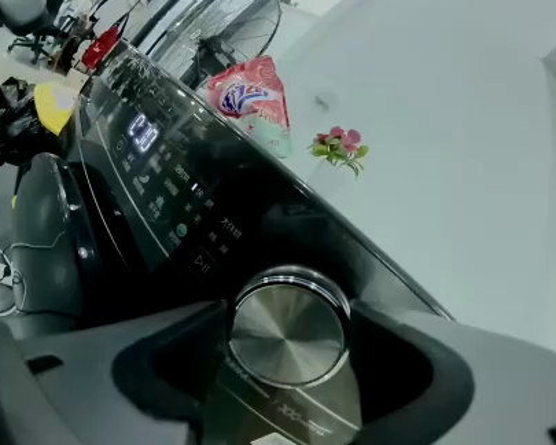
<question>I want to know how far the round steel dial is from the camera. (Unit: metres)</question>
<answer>0.097</answer>
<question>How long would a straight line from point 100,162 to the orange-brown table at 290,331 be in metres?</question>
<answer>Can't see any orange-brown table</answer>
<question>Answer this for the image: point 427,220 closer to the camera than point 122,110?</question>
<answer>No</answer>
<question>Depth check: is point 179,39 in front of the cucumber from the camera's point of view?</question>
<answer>Cucumber not visible</answer>
